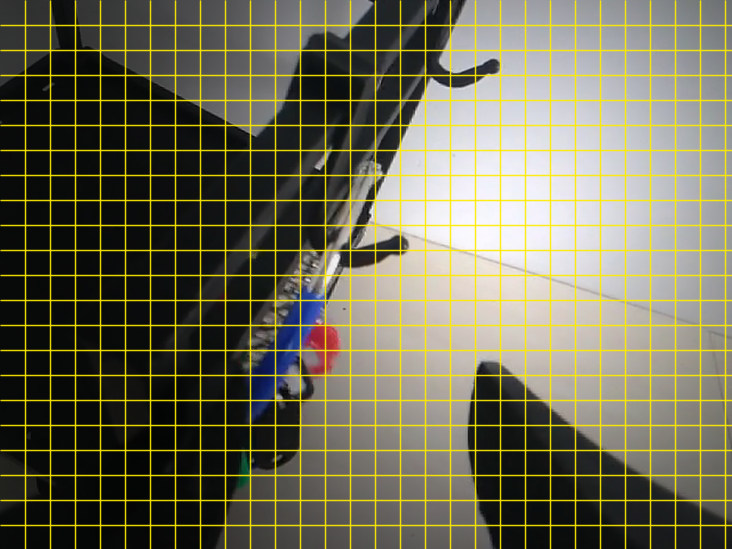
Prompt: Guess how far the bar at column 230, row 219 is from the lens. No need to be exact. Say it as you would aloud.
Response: nine centimetres

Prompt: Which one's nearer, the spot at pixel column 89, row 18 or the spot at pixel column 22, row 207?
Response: the spot at pixel column 22, row 207

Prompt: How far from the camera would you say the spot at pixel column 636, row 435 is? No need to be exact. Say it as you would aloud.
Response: fifty-three centimetres

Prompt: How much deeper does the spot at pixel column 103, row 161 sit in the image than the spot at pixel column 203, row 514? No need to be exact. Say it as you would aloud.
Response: twenty-five centimetres

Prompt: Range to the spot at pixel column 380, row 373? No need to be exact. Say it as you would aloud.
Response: fifty centimetres

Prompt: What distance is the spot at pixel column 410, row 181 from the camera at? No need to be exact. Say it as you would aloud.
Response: fifty-four centimetres

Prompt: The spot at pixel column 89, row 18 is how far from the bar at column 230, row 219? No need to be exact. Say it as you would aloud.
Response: forty-six centimetres

